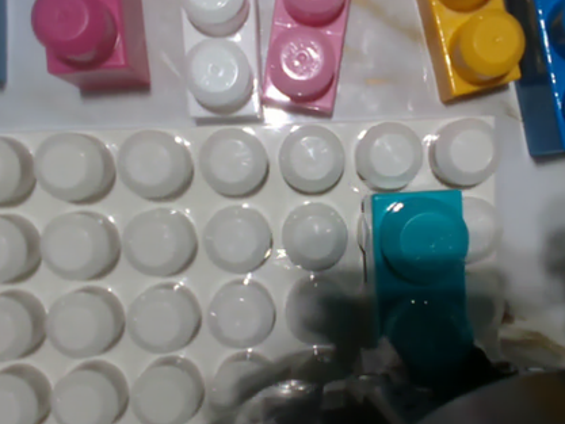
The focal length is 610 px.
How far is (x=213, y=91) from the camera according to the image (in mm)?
248

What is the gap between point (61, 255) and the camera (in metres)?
0.25

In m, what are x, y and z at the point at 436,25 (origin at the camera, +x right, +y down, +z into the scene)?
(0.066, -0.080, 0.262)

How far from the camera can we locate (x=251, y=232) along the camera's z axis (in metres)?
0.25

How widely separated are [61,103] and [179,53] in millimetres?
57

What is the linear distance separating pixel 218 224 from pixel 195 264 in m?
0.02

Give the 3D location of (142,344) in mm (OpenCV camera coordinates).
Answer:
(-56, 54, 253)

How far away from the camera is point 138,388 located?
254 mm

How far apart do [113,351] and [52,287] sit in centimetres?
3.6

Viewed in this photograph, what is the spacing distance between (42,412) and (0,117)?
0.13 m

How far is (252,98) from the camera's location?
26.5 cm

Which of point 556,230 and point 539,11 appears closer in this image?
point 539,11

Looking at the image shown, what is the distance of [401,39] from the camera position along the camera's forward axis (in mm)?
281

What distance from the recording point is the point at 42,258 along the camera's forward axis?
0.840ft

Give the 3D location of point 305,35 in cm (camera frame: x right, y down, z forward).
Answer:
(0.9, -7.0, 24.6)

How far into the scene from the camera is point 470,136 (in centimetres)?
24.0

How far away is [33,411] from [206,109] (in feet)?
0.46

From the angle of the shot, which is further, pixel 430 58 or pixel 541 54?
pixel 430 58

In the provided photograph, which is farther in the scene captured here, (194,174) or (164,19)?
(164,19)

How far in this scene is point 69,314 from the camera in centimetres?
25.2

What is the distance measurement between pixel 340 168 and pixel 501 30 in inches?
3.33
